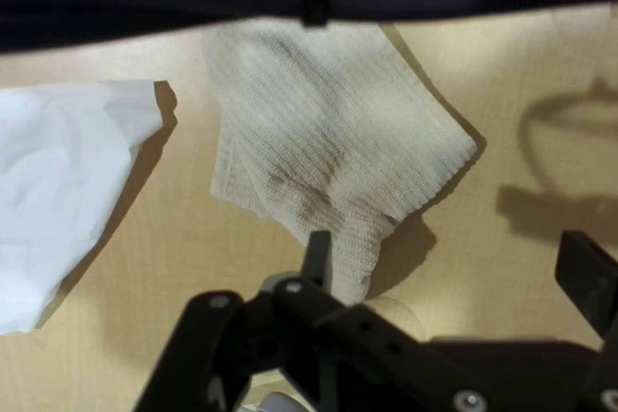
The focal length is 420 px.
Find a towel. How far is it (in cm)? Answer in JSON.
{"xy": [348, 126], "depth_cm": 28.3}
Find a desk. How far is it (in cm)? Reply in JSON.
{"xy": [188, 241], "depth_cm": 33.7}
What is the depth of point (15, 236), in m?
0.331
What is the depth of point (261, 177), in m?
0.266
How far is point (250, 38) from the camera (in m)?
0.253
